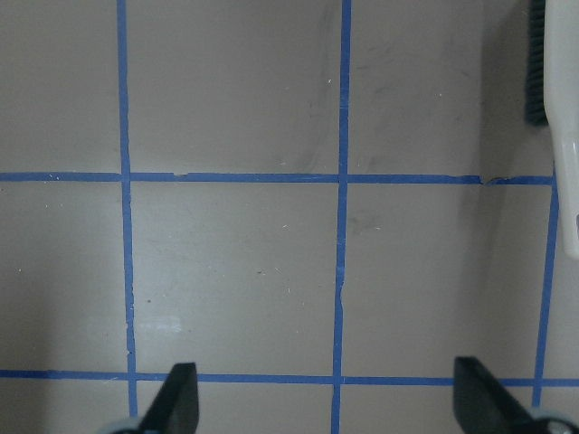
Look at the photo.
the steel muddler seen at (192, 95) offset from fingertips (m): Not in frame
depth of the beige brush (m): 0.407
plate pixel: Not visible
